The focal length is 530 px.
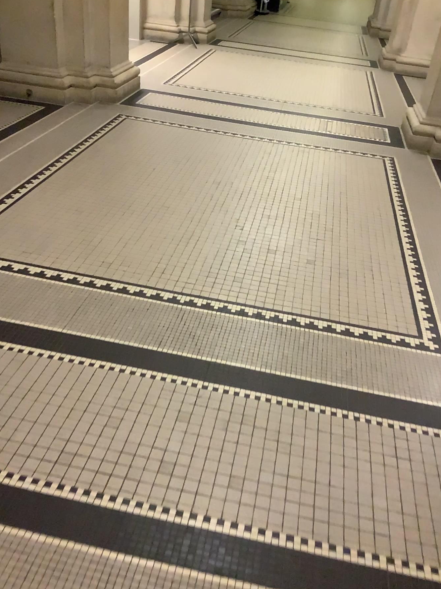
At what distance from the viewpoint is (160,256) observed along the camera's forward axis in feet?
8.97

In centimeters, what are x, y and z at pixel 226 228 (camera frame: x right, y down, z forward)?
(4, -38, 307)

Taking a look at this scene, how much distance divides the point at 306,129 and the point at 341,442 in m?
3.76

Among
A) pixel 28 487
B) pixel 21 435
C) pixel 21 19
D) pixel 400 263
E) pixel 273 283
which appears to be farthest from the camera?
pixel 21 19

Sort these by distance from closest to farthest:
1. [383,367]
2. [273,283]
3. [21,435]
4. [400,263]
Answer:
[21,435], [383,367], [273,283], [400,263]

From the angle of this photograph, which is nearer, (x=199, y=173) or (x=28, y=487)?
(x=28, y=487)

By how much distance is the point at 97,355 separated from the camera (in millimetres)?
2055

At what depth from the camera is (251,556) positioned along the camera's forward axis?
1.42 metres

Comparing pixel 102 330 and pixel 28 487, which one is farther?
pixel 102 330

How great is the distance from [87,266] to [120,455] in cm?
117

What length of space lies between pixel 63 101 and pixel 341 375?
407 cm

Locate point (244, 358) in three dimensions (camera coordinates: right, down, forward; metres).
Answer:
(0.10, 0.26, 2.13)

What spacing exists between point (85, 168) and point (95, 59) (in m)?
1.84

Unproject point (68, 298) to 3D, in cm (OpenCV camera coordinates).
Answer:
(-68, 2, 234)

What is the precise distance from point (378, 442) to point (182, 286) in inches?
45.5

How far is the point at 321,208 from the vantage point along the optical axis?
345cm

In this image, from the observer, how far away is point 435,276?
9.36 feet

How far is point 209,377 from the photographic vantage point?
2013 mm

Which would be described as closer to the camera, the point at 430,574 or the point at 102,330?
the point at 430,574

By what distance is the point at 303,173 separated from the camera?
397 cm

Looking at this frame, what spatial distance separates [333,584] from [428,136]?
4200mm

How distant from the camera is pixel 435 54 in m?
4.47

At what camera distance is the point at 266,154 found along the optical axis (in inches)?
167
